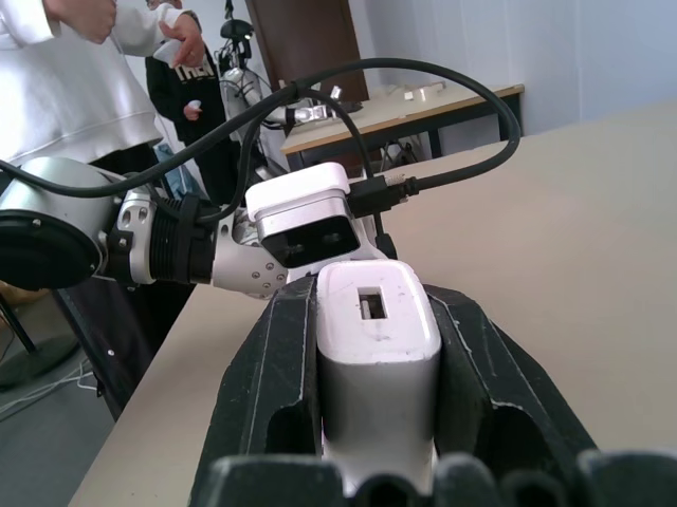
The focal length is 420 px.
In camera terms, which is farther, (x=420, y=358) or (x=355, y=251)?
(x=355, y=251)

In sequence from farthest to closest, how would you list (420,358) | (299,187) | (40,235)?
(40,235)
(299,187)
(420,358)

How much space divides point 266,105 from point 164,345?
9.93 inches

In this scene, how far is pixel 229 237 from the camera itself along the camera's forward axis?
27.4cm

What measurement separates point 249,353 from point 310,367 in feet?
0.033

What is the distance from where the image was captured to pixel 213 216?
0.270 meters

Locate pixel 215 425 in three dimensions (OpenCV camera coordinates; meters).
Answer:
(-0.016, 0.024, 0.058)

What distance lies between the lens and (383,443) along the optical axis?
0.255ft

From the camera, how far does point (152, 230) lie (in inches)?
10.66

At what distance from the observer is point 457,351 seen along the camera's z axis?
0.222ft

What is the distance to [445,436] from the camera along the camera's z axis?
0.072 metres

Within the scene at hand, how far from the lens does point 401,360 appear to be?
0.069 m

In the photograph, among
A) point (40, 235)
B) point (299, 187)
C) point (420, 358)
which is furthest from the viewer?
point (40, 235)

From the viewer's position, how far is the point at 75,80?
85.0 centimetres

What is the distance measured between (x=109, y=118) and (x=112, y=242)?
0.788 meters

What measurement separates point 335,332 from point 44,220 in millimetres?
231

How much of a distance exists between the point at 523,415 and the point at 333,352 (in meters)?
0.030

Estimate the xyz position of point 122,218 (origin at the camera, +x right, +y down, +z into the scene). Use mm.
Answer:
(-134, -22, 264)

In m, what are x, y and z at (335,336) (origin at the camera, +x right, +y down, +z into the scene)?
(0.000, 0.015, 0.073)

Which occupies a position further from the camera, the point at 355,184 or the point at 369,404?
the point at 355,184

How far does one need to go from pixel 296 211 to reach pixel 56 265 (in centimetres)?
17.1

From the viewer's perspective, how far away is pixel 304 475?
0.156 ft

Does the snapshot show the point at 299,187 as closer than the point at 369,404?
No
